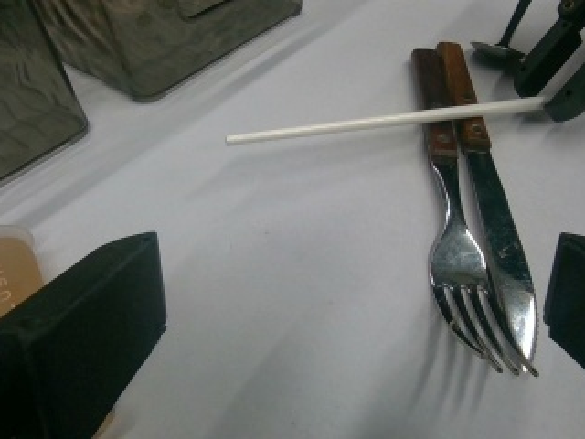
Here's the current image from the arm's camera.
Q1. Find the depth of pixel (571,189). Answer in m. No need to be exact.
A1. 0.18 meters

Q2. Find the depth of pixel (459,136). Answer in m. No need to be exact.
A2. 0.20 meters

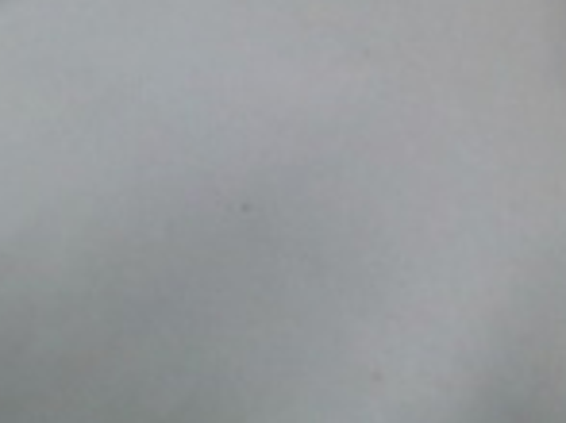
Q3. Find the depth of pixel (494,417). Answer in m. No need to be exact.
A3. 0.14 meters

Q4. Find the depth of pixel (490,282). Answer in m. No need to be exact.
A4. 0.15 meters

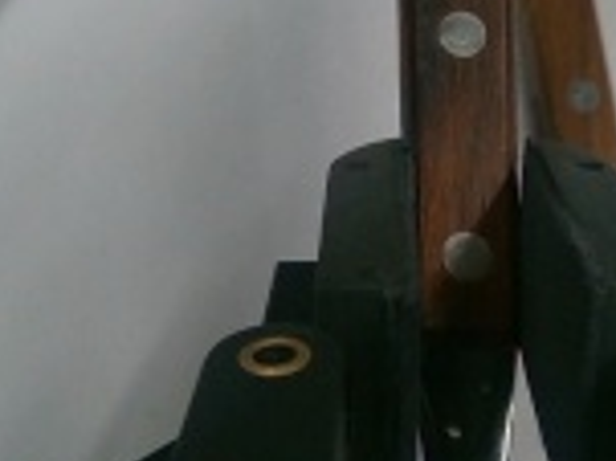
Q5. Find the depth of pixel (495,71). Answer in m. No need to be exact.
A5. 0.09 meters

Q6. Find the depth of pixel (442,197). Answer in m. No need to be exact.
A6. 0.09 meters

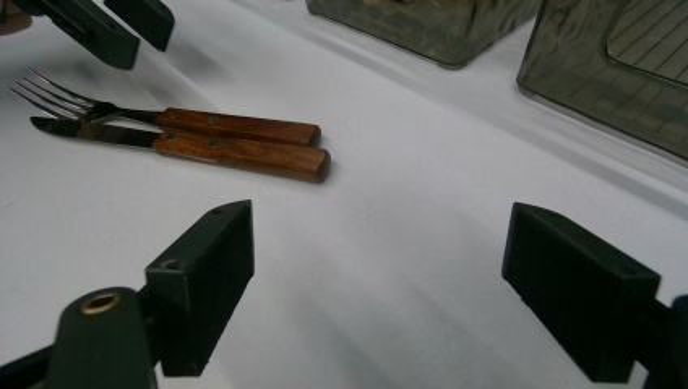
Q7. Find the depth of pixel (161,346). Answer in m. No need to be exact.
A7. 0.06 meters

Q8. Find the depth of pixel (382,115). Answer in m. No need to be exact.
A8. 0.19 meters

